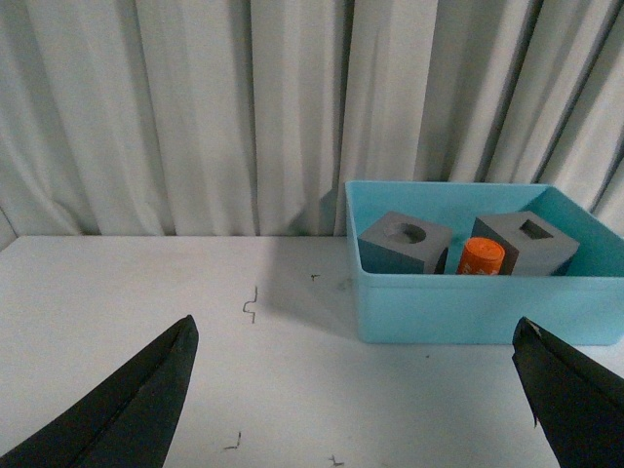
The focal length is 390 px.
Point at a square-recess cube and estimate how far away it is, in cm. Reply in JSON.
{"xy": [404, 244], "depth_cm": 45.9}
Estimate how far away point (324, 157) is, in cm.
55.5
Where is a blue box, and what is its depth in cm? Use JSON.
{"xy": [449, 307], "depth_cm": 40.4}
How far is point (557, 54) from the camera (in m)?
0.482
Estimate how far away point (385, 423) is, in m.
0.359
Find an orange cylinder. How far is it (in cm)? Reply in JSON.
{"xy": [484, 253], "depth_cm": 44.7}
